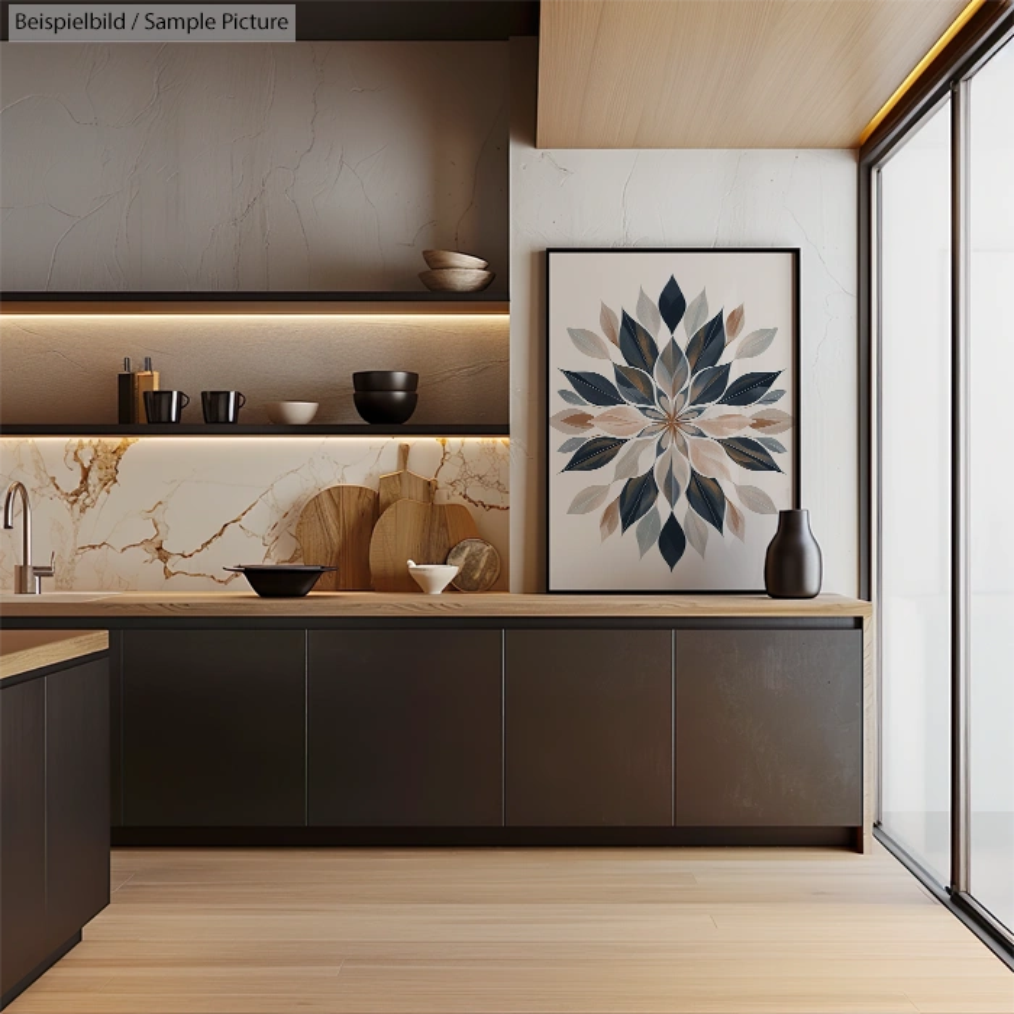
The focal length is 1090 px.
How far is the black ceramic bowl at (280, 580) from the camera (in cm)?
366.2
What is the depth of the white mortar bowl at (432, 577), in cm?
375.2
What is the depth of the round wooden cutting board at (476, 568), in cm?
400.4
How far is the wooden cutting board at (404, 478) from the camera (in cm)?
408.2
